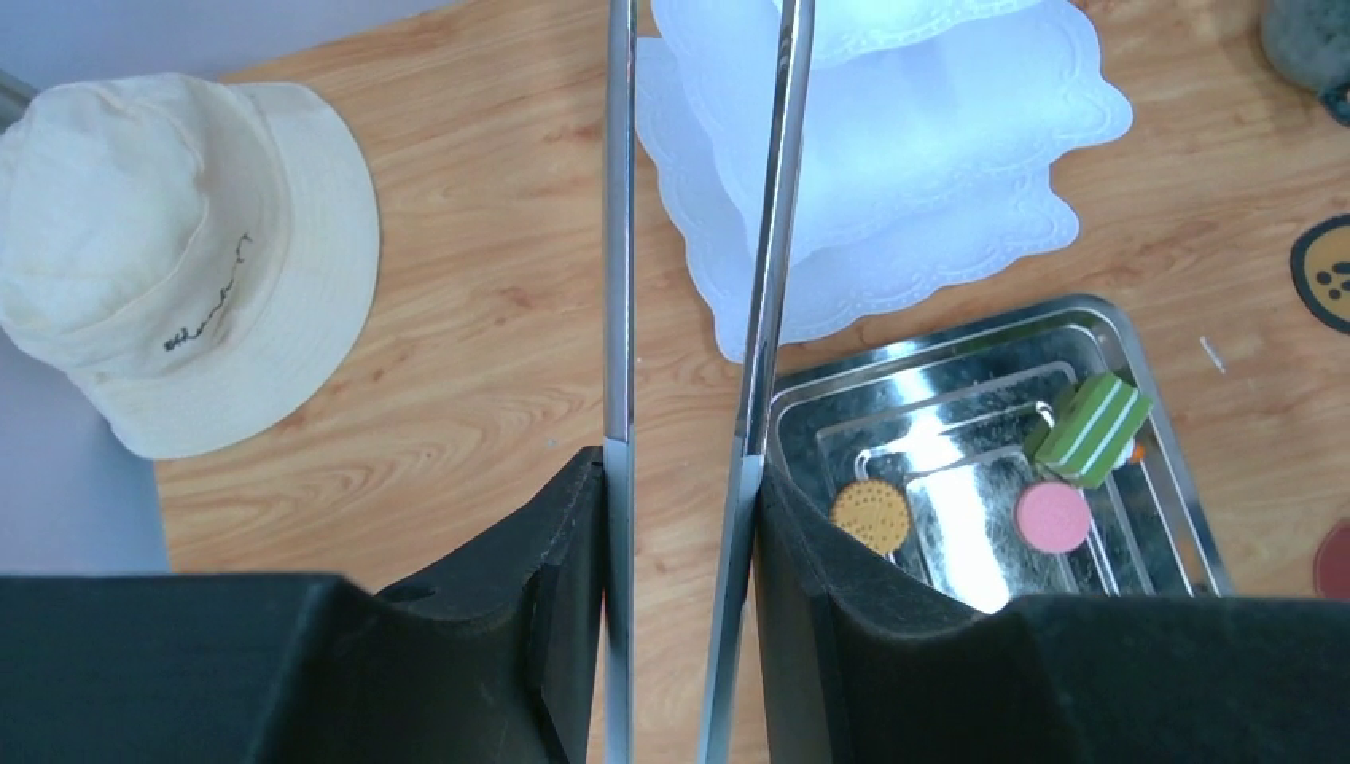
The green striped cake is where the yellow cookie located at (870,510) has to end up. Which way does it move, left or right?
Right.
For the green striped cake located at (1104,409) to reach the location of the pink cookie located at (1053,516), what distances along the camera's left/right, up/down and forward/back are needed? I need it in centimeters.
Left by 2.3 centimetres, down by 6.8 centimetres, forward by 1.5 centimetres.
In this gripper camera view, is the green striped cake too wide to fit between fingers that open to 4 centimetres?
Yes.
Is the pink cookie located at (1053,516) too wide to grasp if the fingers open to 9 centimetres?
No.
